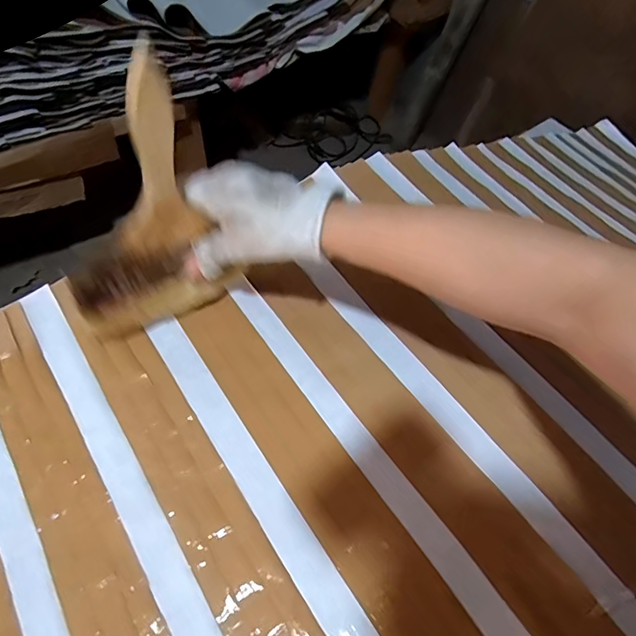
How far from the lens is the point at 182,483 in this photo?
0.34 m

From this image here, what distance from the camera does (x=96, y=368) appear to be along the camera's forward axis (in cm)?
38.0

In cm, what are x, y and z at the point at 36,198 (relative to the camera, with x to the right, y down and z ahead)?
(-73.2, -31.0, 115.9)

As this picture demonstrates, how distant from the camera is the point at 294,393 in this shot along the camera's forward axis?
1.272 feet

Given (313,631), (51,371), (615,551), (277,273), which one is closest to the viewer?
(313,631)

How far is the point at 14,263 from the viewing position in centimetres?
147.3

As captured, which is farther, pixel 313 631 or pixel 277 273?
pixel 277 273

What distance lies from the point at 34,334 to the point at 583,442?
483mm

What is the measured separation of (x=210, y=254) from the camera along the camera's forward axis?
1.235 feet

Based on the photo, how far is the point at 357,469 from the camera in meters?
0.36

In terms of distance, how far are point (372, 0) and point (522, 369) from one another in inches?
56.68

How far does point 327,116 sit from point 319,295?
1.61m

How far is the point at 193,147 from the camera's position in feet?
4.40

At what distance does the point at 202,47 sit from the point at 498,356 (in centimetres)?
108.7

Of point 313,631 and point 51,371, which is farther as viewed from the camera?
point 51,371

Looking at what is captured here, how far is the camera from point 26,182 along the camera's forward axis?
1.12 metres

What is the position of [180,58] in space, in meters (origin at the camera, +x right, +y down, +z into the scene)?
(-0.333, -0.629, 1.081)

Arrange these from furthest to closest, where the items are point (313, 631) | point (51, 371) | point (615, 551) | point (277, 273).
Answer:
1. point (277, 273)
2. point (51, 371)
3. point (615, 551)
4. point (313, 631)

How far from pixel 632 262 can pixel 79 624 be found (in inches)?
15.83

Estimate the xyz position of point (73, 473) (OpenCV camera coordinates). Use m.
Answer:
(-0.184, 0.117, 0.336)

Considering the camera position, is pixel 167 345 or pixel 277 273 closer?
pixel 167 345

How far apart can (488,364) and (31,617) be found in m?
0.39

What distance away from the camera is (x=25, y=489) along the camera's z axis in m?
0.33
